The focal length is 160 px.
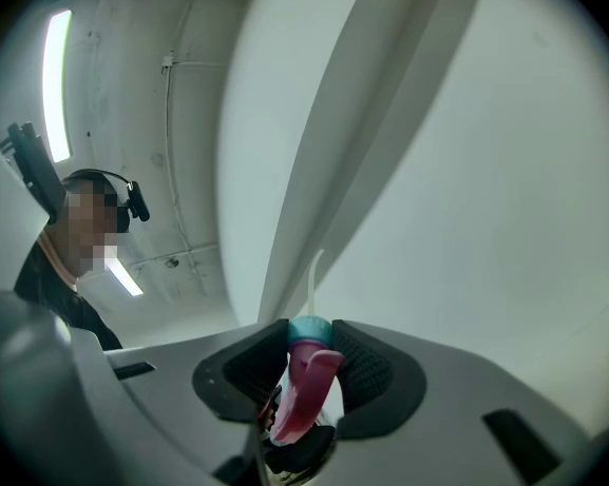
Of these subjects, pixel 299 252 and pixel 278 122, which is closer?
pixel 278 122

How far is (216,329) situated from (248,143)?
3402 millimetres

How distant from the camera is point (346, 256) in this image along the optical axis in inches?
20.23

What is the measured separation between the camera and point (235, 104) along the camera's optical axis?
2.312 feet

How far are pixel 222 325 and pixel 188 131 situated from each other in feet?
10.782

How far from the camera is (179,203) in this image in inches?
65.73

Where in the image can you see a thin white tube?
(310, 292)

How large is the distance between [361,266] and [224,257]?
72.70 inches

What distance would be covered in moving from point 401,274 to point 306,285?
46.9 centimetres

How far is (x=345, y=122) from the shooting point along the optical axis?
0.346 m

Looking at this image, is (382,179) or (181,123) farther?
(181,123)

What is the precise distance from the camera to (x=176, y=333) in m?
2.389

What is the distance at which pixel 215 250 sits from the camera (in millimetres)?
2498

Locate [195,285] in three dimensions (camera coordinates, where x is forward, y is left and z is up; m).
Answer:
(3.009, 2.354, -0.904)

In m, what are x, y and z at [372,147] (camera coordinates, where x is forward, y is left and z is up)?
(0.368, -0.178, 0.257)

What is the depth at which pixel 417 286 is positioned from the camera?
33.3 cm

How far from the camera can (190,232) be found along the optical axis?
201.0 cm

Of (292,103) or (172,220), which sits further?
(172,220)
